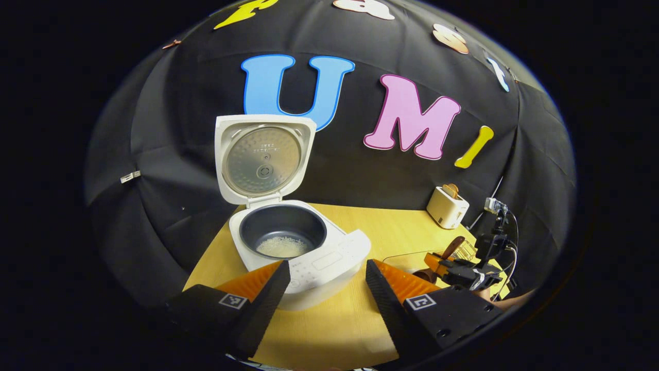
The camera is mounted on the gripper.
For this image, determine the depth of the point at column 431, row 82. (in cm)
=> 34.4 cm
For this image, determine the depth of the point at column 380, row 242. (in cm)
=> 55.0 cm
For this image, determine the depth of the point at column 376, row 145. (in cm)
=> 51.5 cm
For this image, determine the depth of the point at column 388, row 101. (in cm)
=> 40.7 cm
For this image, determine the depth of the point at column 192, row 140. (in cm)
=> 43.1 cm
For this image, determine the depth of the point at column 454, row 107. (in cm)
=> 38.9 cm
